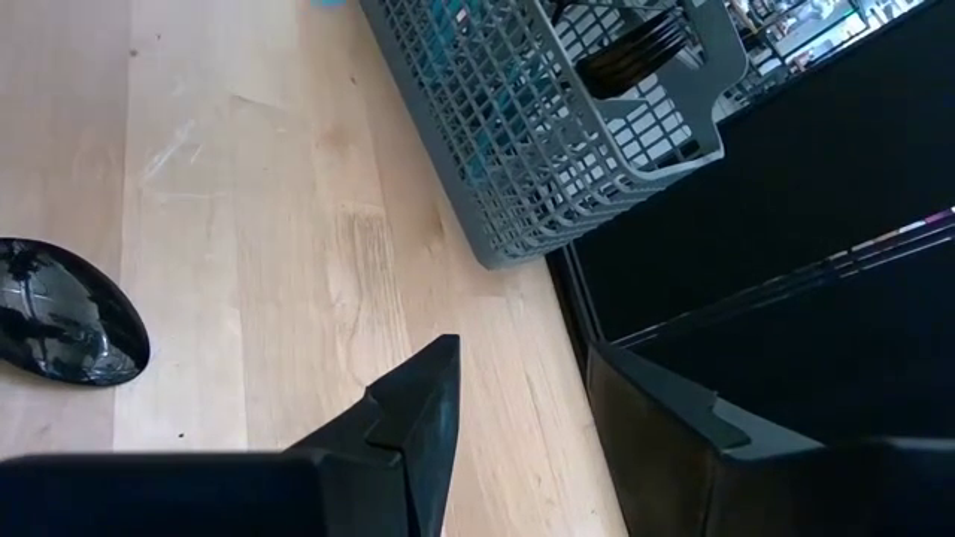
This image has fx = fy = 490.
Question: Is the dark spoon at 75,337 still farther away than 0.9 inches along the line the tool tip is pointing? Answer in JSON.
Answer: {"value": true}

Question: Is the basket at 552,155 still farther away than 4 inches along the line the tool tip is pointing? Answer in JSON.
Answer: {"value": true}

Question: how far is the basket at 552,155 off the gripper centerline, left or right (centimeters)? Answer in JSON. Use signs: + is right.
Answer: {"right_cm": 3.5}

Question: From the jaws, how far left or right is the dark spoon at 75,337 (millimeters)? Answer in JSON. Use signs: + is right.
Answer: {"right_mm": -155}

